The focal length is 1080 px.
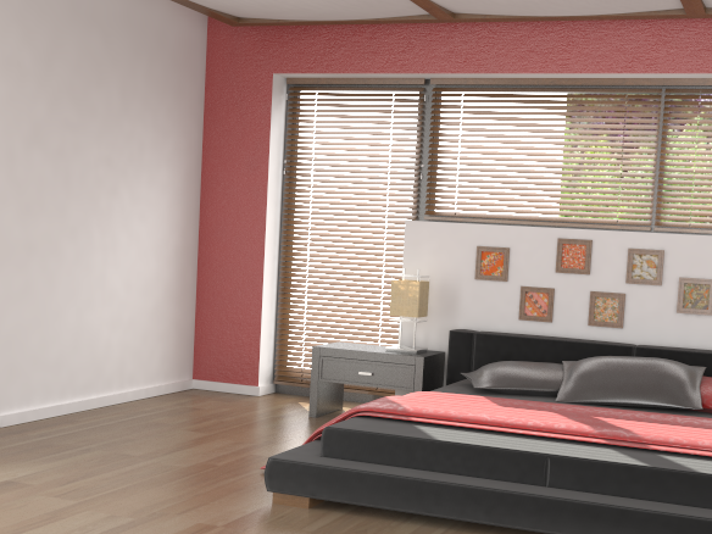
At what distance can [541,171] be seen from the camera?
21.6 feet

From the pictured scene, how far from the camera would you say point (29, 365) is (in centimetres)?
578

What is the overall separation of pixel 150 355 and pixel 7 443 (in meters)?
1.72

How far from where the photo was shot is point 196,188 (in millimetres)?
7254

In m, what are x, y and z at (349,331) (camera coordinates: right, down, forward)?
(-0.04, 0.42, 7.10)

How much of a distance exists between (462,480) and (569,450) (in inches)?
17.2

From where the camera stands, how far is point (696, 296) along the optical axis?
19.6 ft

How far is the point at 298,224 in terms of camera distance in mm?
7289

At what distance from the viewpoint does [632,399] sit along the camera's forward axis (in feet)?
17.3

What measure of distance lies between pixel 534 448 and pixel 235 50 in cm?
402

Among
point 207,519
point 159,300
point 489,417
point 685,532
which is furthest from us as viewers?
point 159,300

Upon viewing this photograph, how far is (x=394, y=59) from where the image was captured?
6.77 meters

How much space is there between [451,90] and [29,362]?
3.01 metres

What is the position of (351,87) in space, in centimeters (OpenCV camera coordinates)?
(-3, -116, 712)

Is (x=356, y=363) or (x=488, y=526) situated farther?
(x=356, y=363)

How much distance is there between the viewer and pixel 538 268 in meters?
6.32

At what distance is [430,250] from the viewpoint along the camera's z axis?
21.6 ft

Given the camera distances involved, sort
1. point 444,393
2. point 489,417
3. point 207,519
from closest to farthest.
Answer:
point 207,519
point 489,417
point 444,393

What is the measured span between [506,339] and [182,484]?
93.3 inches

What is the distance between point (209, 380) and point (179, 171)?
141cm

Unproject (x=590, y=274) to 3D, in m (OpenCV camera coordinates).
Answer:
(1.35, 0.05, 6.20)

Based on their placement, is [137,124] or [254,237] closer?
[137,124]

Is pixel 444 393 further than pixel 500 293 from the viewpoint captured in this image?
No
